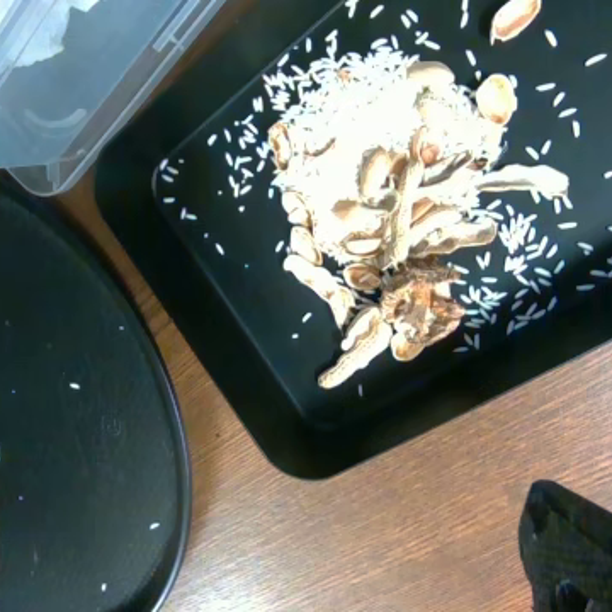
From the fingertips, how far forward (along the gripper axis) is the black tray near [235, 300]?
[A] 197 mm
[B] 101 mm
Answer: A
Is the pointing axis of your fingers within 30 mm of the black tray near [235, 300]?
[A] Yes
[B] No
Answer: B
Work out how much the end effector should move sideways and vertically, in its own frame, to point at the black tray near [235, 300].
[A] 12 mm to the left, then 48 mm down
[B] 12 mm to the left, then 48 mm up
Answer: A
